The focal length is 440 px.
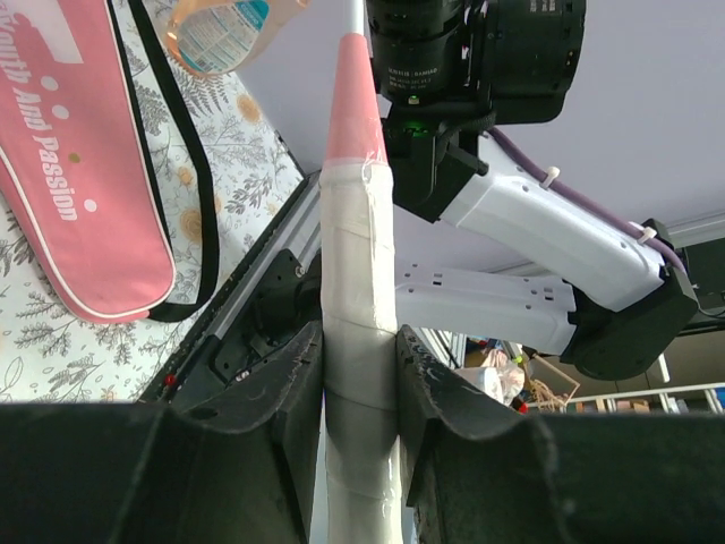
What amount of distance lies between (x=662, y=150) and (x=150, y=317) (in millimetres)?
667

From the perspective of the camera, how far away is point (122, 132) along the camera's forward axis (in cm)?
39.9

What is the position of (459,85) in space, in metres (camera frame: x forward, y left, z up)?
(0.272, -0.059, 0.118)

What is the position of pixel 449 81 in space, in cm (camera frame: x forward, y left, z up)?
(26.9, -5.2, 12.0)

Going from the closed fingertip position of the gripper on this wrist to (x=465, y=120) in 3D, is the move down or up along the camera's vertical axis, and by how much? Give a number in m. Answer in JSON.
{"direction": "up", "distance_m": 0.118}

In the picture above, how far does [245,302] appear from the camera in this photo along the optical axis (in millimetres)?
496

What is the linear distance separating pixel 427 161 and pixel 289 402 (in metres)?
0.233

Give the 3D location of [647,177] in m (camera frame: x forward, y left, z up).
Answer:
(0.632, -0.410, 0.143)

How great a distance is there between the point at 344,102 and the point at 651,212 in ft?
2.321

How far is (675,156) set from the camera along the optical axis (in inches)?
23.80

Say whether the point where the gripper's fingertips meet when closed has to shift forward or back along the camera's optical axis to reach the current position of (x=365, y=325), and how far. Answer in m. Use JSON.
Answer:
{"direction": "back", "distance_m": 0.025}

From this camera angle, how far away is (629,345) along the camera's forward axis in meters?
0.374

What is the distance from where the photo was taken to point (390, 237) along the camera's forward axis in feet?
0.426

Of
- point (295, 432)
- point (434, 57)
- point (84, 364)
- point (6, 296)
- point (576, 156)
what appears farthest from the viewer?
point (576, 156)

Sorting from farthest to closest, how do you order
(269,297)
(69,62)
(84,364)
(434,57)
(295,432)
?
(269,297) → (69,62) → (84,364) → (434,57) → (295,432)

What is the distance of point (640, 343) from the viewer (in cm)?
37.2

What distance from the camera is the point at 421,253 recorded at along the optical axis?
0.810 meters

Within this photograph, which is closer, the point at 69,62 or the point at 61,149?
the point at 61,149

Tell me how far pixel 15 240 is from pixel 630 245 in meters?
0.461

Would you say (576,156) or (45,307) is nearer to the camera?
(45,307)

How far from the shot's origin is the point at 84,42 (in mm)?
386

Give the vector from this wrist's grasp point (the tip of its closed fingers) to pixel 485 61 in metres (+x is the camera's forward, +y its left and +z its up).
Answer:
(0.105, -0.072, 0.144)

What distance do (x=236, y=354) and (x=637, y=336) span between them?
14.76 inches

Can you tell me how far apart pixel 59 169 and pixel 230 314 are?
0.673 ft

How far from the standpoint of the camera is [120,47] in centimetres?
42.3

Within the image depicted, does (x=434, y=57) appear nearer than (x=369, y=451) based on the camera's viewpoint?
No

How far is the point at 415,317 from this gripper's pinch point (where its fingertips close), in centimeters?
28.2
